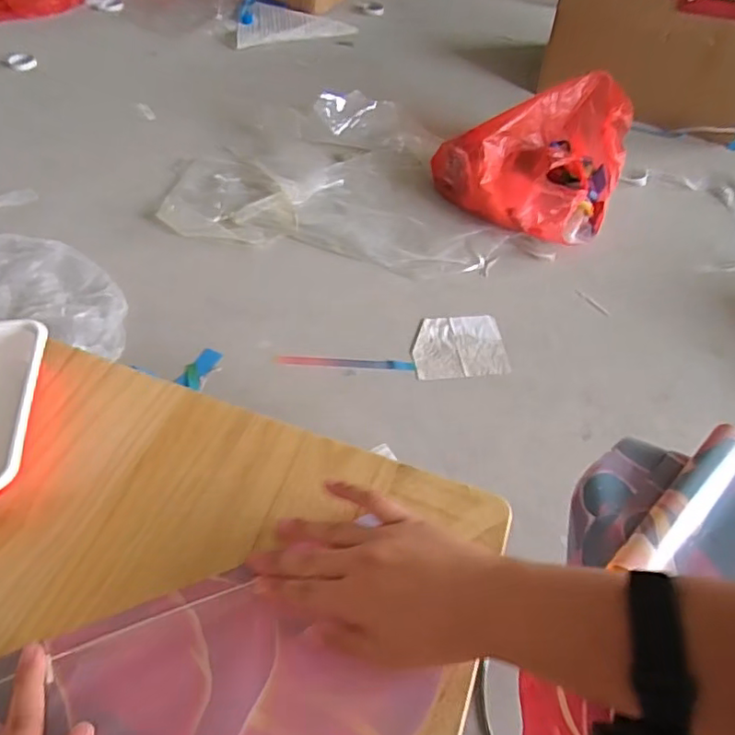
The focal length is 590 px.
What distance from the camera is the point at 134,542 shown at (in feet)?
1.427

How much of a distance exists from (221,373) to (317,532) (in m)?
0.743

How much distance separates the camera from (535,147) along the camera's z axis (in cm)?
153.3

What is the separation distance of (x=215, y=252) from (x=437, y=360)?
0.578m

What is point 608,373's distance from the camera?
1.210 metres

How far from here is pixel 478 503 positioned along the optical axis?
1.575 feet

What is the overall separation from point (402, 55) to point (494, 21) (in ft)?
1.039

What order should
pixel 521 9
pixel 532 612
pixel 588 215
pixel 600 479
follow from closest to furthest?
1. pixel 532 612
2. pixel 600 479
3. pixel 588 215
4. pixel 521 9

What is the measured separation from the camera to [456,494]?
48.2cm

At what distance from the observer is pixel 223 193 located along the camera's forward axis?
1468 millimetres

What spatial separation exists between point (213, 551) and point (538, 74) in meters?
1.955

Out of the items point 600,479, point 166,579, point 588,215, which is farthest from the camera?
point 588,215

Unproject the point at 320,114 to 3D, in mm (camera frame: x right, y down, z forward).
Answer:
(-130, -694, 1616)

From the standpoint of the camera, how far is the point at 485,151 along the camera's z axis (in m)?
1.475

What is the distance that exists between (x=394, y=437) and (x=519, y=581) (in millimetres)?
731

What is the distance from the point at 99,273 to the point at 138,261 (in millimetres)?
89

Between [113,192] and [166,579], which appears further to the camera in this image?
[113,192]

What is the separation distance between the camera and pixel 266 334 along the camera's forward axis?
4.006ft

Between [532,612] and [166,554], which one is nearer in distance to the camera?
[532,612]

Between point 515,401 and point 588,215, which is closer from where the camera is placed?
point 515,401

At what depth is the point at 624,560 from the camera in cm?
54.0

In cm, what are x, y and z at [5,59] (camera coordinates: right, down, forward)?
(-114.5, -97.3, 185.8)

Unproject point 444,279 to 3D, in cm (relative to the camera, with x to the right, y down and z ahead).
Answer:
(17.4, -19.9, 132.9)
